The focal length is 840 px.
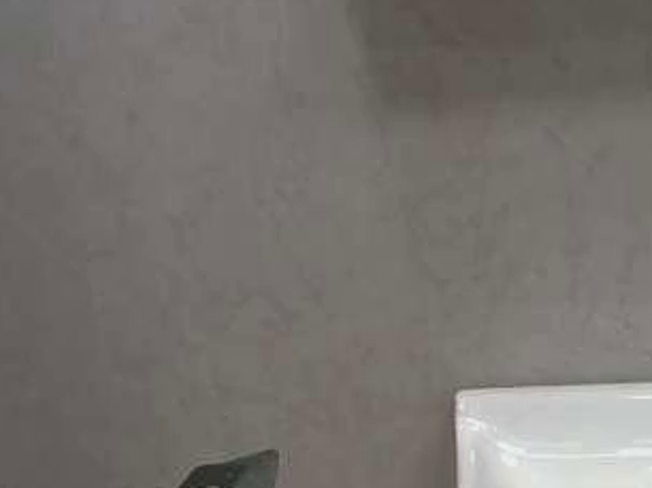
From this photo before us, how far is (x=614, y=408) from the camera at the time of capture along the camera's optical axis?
67.3cm

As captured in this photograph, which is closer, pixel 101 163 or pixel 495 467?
pixel 495 467

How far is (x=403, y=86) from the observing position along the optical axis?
66.6cm

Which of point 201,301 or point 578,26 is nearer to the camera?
point 578,26

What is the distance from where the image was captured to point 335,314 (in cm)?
71.8

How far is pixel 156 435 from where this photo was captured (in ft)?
2.532

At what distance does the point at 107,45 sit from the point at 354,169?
0.218 m

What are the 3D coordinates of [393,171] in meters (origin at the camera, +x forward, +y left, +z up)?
(0.682, -0.056, 0.058)

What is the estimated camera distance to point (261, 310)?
0.728 metres

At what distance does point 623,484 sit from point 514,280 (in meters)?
0.187

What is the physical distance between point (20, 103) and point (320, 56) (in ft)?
0.816

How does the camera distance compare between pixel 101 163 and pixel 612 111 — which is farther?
pixel 101 163

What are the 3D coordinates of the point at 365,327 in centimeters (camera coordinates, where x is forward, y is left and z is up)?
(71.7, -3.5, -7.1)

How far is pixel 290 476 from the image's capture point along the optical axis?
0.758 meters

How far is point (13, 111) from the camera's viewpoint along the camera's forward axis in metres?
0.721

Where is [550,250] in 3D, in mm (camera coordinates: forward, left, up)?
(678, -186, -5)

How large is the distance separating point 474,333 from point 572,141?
180 millimetres

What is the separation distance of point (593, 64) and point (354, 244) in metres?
0.239

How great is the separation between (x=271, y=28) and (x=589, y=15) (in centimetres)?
24.6

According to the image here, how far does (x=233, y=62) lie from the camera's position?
26.89 inches

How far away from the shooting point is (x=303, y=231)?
0.706m
